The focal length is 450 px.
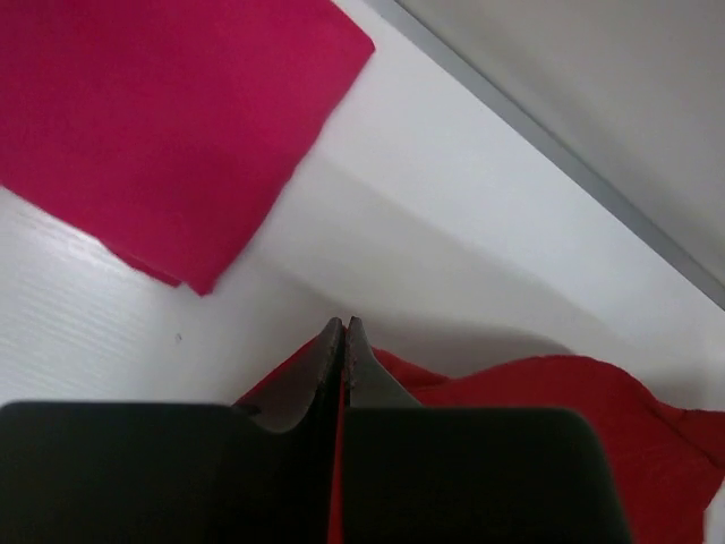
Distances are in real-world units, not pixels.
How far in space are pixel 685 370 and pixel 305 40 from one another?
539 millimetres

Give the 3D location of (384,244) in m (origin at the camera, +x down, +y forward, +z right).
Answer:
(-0.026, 0.357, 0.018)

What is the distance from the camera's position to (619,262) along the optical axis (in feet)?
1.502

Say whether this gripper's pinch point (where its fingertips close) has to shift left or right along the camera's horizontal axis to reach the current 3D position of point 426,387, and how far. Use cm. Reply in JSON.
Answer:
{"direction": "right", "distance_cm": 5.7}

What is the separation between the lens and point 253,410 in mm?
74

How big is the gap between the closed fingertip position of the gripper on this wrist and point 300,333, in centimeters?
19.4

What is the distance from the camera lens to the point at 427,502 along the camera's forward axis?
0.098ft

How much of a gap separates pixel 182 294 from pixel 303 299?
0.278 ft

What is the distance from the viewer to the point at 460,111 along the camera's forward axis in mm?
374

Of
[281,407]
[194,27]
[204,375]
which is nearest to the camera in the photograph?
[281,407]

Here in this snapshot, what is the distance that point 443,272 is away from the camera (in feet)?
1.245

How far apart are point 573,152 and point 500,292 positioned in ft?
0.518

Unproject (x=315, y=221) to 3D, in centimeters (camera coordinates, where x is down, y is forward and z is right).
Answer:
(-4.1, 33.5, -3.5)

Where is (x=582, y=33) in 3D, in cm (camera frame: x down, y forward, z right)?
(-16.4, 29.7, 14.9)

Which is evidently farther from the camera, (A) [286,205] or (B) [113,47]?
(A) [286,205]

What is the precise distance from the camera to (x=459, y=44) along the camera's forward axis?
367 millimetres

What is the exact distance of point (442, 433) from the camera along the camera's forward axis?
0.033 meters

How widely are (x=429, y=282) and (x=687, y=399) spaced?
1.252ft

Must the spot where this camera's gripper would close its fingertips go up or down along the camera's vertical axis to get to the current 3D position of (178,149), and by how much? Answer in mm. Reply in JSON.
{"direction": "up", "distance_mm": 93}

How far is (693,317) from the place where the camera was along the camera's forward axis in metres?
0.511

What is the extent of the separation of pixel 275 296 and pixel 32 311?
5.97 inches

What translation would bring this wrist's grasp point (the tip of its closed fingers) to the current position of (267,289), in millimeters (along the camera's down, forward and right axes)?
(-7, 176, -63)

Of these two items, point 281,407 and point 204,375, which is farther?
point 204,375

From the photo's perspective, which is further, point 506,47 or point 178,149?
point 506,47

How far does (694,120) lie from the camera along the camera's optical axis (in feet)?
1.049

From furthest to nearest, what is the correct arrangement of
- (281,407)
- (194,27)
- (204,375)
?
(204,375) > (194,27) > (281,407)

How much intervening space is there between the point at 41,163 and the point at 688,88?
40.3 cm
